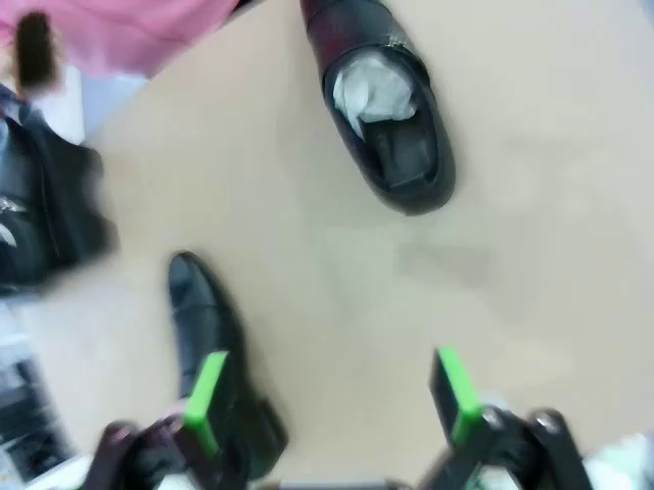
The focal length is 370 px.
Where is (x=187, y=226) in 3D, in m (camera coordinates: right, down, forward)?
(-0.168, -0.032, 0.426)

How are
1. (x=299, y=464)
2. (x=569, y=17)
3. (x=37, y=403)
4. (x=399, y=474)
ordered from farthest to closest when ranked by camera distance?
(x=37, y=403)
(x=299, y=464)
(x=399, y=474)
(x=569, y=17)

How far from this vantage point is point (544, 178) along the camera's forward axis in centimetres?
28.5

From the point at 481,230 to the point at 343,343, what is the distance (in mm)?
176

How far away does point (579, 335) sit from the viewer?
28.6 cm

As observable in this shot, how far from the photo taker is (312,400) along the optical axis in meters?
0.393

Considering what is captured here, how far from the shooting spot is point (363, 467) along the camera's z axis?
382 millimetres

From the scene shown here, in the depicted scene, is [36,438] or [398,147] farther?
[36,438]

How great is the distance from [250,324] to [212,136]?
0.722 ft

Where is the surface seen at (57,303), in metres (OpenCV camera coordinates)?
(-0.514, 0.097, 0.573)

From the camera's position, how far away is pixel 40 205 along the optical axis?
15.32 inches

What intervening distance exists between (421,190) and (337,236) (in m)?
0.132

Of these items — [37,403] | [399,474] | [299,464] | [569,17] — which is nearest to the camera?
[569,17]

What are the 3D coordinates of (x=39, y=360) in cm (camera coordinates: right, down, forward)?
(-66.8, 25.1, 65.0)

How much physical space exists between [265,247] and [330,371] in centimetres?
14.9

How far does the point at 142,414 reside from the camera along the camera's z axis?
513mm

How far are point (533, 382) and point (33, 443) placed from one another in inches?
131.78

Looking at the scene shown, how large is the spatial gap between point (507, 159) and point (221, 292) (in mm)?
323

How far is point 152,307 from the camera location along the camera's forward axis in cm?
46.7

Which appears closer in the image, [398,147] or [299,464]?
[398,147]

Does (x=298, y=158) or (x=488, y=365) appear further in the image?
(x=298, y=158)

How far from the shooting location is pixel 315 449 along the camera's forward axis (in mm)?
401

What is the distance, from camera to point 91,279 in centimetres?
51.7
